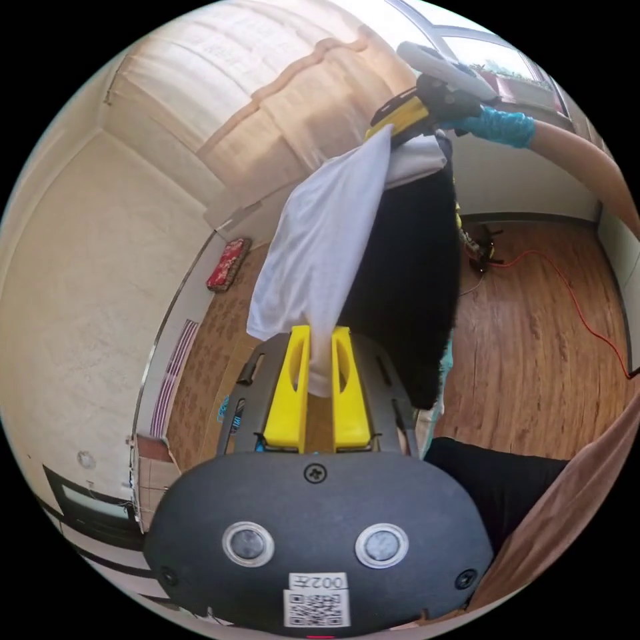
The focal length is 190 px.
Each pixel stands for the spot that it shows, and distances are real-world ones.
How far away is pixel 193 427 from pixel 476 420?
192.4cm

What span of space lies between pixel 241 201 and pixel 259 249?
520mm

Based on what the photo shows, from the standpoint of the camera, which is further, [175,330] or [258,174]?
[175,330]

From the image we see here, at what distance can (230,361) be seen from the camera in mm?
1189

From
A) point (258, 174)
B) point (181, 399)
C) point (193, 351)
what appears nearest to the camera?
point (258, 174)

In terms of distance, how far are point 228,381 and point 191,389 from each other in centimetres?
70.1

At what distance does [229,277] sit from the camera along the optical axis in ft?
5.811

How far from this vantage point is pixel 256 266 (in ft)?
5.232

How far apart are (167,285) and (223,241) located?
0.882 metres

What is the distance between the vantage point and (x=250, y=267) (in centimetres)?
167.3

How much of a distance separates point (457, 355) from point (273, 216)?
1.857m

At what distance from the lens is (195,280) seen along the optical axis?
6.067 feet

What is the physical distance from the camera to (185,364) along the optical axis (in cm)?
173.6

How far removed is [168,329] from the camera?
1.638 meters

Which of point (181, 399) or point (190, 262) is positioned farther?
point (190, 262)

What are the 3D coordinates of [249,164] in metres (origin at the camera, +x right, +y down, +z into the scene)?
(-0.588, -1.280, 1.099)

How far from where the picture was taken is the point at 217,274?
6.052 ft

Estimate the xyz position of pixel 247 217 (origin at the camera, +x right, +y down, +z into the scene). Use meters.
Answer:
(-0.798, -1.122, 1.681)

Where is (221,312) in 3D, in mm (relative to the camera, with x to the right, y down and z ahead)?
(-986, -128, 1653)

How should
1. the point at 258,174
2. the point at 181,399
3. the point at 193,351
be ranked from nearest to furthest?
the point at 258,174 < the point at 181,399 < the point at 193,351

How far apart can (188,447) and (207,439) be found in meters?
0.408

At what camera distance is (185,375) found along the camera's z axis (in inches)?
64.12
